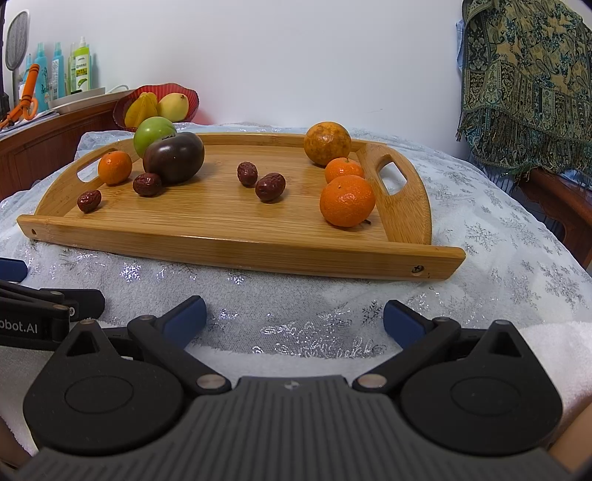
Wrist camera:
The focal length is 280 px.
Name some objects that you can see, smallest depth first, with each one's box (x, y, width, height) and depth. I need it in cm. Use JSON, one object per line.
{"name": "orange tangerine", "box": [319, 175, 56, 52], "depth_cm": 18.6}
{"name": "dark purple fruit", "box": [77, 190, 24, 23], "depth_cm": 20.3}
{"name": "wooden tray", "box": [17, 133, 448, 147], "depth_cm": 20.5}
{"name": "dark purple fruit", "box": [255, 173, 31, 29], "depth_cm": 22.1}
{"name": "dark purple fruit", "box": [132, 173, 30, 24], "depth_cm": 22.5}
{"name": "dark purple fruit", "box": [143, 132, 61, 53], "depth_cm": 23.5}
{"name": "orange tangerine", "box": [324, 157, 40, 27], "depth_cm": 23.7}
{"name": "dark purple fruit", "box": [237, 162, 21, 25], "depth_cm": 24.4}
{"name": "orange tangerine", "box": [98, 151, 34, 35], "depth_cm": 24.5}
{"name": "green apple", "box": [133, 117, 43, 41], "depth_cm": 28.3}
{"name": "yellow pear", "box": [124, 93, 33, 35], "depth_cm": 47.5}
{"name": "yellow pear", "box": [157, 92, 32, 30], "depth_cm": 51.4}
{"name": "red fruit bowl", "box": [112, 83, 87, 49], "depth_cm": 52.5}

